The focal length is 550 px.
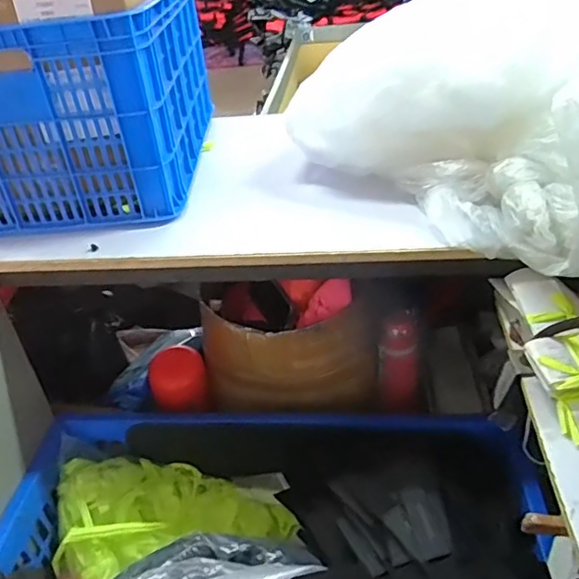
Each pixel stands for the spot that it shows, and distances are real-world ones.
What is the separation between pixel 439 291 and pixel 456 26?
55.6 centimetres

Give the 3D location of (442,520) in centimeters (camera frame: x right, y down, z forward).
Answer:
(20.6, 30.9, 75.3)

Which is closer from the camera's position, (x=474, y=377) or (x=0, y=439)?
(x=0, y=439)

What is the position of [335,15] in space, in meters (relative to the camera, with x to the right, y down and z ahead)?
(0.185, -1.100, 2.174)

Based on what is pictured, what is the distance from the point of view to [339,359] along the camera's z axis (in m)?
0.96

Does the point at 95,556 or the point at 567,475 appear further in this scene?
the point at 95,556

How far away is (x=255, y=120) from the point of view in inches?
44.79

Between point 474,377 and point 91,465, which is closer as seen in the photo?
point 91,465

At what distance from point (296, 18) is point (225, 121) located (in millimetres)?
1208

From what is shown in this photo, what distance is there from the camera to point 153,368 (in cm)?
105.4

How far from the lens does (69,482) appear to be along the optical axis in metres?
0.97

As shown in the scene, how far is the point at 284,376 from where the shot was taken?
967 mm

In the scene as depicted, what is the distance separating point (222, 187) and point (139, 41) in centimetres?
36.5

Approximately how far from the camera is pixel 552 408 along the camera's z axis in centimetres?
60.2

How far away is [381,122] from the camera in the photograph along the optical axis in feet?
2.78

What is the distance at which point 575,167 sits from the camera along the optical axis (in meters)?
0.59

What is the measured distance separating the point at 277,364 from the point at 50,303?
19.41 inches

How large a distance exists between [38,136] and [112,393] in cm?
54.6

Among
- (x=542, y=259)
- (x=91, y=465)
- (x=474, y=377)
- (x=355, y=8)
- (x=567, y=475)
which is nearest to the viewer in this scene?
(x=567, y=475)

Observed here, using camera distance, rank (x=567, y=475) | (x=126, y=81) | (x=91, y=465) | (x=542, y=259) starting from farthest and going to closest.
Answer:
(x=91, y=465) → (x=126, y=81) → (x=542, y=259) → (x=567, y=475)

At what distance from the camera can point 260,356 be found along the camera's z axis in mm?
957

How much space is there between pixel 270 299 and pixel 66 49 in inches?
20.21

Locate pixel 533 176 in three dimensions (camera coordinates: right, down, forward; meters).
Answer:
(0.319, -0.148, 0.716)
